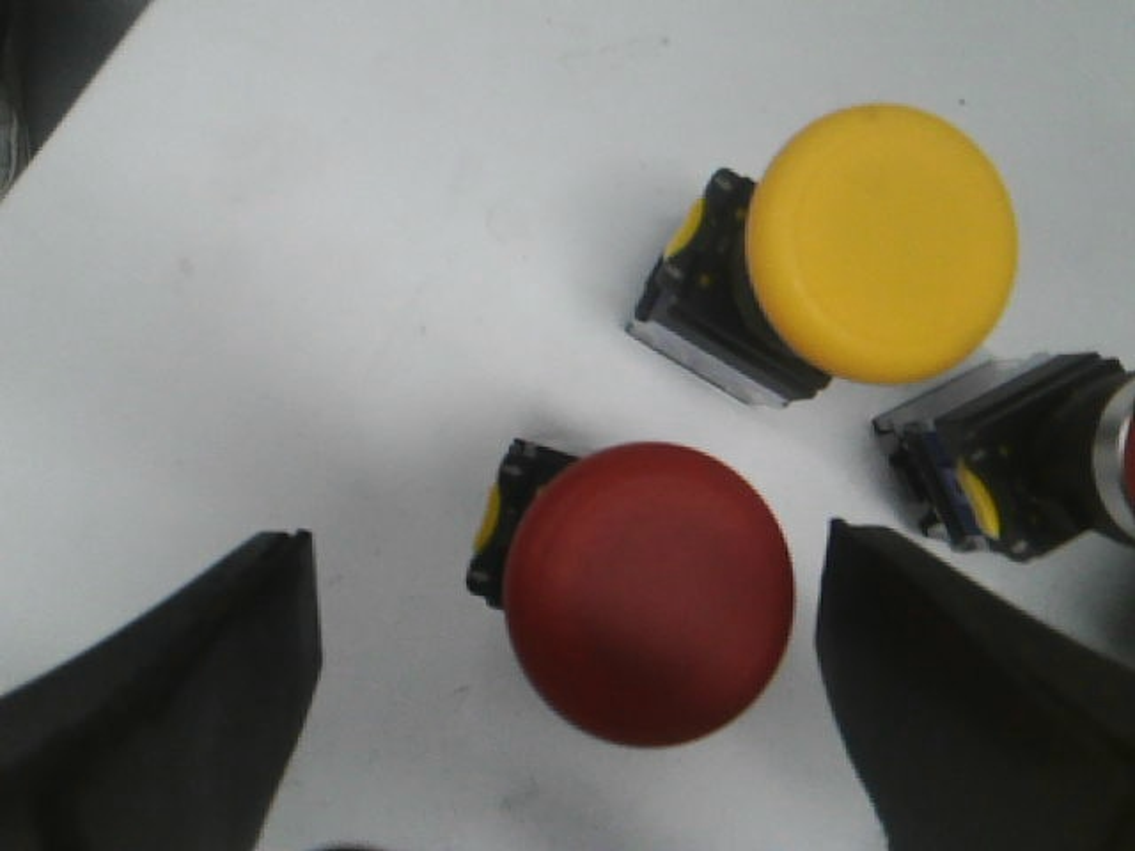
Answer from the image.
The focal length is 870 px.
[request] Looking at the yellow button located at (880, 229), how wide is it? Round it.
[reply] About 4 centimetres
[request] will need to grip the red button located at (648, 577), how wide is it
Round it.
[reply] About 4 centimetres
